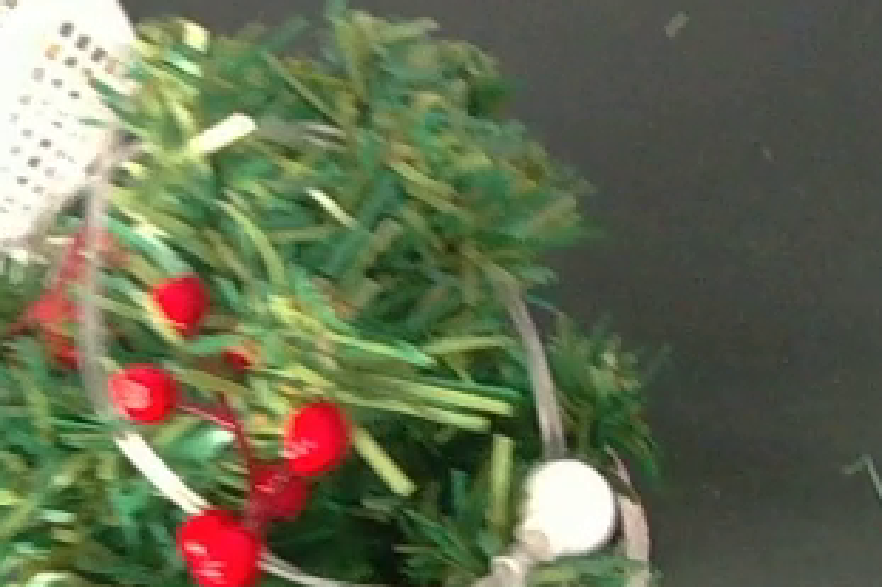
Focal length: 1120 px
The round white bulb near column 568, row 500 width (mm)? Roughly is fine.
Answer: 15mm
